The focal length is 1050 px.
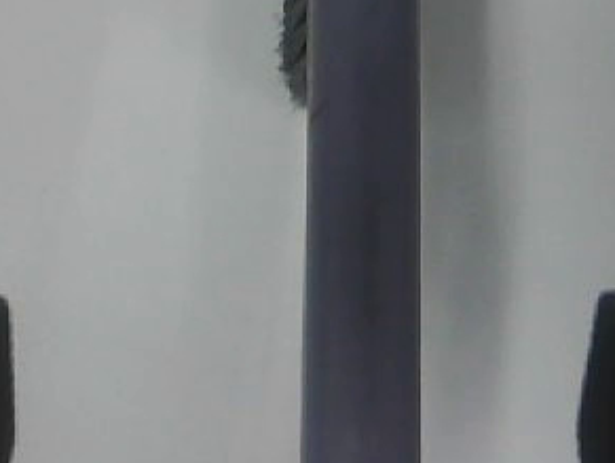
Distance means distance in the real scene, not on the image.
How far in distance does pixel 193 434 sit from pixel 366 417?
15.7 cm

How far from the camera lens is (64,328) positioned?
1.272ft

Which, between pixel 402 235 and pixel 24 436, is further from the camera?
pixel 24 436

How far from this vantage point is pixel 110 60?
38.1 cm

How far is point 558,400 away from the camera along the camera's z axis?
39.0 centimetres

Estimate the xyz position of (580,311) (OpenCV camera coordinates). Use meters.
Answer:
(0.098, 0.028, 0.388)

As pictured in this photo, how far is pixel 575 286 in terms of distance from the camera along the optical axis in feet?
1.271

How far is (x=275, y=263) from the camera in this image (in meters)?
0.386

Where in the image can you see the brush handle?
(360, 261)

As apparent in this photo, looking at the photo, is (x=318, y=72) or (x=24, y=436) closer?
(x=318, y=72)

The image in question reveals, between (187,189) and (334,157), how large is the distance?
14.3 centimetres

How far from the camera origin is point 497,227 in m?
0.386

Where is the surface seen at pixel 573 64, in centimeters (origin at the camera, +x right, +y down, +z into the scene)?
(9.7, -6.1, 38.2)

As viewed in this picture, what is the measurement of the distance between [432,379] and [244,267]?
0.257ft

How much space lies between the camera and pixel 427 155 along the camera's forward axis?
38.4cm

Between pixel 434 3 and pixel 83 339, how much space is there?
17.6 centimetres

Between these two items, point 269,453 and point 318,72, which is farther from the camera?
point 269,453

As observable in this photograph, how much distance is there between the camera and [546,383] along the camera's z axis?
1.279 feet
